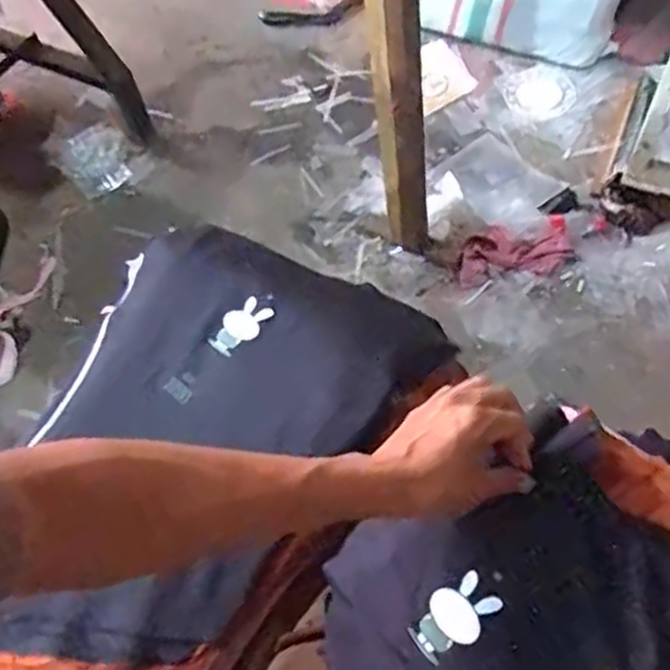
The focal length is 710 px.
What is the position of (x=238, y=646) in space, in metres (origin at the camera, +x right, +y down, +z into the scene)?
(-0.086, 0.276, 0.633)

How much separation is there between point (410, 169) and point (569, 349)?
556mm

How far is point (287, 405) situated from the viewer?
726 millimetres

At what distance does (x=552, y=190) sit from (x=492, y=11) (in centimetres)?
61.4

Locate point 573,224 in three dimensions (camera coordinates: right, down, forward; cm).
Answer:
(60.1, -27.9, 179.7)

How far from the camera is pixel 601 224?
5.888 ft

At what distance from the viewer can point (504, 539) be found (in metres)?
0.565

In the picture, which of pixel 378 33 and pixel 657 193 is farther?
pixel 657 193

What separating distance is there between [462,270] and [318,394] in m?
1.128

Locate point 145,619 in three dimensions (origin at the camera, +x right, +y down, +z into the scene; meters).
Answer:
(-0.163, 0.244, 0.612)

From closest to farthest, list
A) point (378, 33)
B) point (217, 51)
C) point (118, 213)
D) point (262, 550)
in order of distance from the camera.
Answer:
point (262, 550)
point (378, 33)
point (118, 213)
point (217, 51)

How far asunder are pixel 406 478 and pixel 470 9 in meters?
1.939

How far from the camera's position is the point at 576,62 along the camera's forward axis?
2.099 metres

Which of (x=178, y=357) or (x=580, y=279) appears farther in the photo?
(x=580, y=279)

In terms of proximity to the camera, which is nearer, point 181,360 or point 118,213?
point 181,360

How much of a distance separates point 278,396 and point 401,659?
284 mm

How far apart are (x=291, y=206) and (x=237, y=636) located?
1569 millimetres

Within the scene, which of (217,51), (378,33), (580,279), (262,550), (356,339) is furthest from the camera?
(217,51)

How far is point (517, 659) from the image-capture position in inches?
21.00

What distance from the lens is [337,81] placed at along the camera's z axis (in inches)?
86.79

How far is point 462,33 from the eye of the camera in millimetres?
2141

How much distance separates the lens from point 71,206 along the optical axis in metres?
2.019

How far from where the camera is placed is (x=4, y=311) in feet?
5.796
